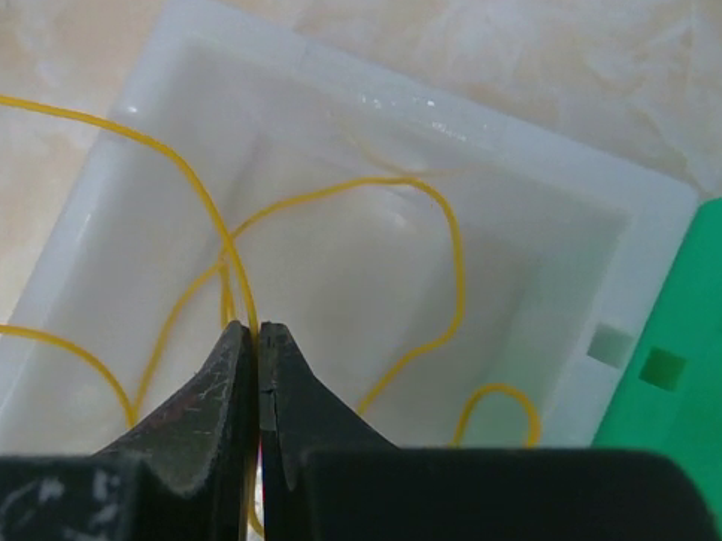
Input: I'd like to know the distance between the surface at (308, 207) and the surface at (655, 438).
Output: 12.2 cm
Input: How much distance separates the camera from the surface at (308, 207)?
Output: 21.2 cm
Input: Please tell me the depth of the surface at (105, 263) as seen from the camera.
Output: 14.4 cm
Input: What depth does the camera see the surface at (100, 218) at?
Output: 13.7 cm
